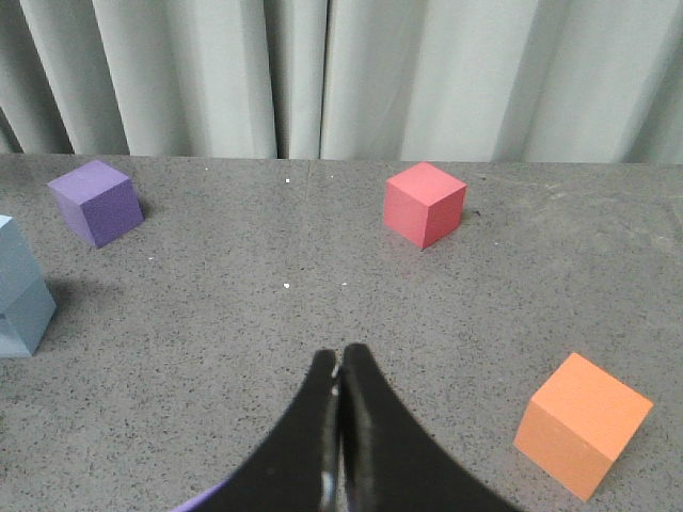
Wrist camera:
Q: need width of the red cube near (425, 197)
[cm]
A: 9.7
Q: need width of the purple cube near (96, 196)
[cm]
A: 7.9
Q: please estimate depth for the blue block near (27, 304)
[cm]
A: 45.4
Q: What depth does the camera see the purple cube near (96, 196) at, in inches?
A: 21.1
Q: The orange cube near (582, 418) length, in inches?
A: 3.2
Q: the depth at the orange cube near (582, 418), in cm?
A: 35.1
